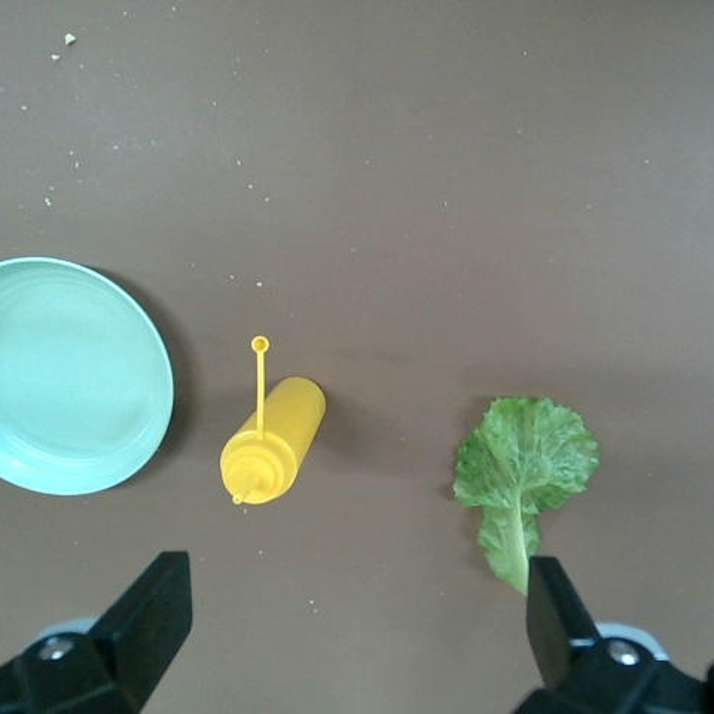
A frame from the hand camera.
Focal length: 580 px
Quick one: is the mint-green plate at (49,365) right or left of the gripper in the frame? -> left
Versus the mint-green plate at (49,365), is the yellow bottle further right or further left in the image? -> right
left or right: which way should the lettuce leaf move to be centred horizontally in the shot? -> left
